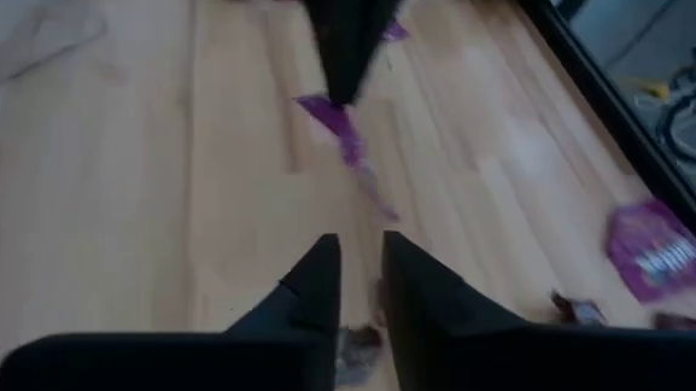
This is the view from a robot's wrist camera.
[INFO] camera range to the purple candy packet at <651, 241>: 0.297m
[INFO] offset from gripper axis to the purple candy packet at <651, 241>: 0.247m right and 0.091m down
